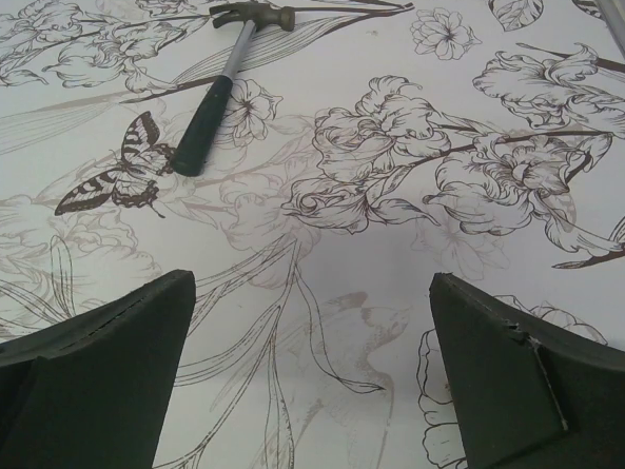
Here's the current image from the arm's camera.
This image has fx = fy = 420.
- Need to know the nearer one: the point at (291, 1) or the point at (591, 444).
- the point at (591, 444)
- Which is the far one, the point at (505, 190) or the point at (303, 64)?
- the point at (303, 64)
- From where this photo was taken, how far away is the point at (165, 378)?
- 123 mm
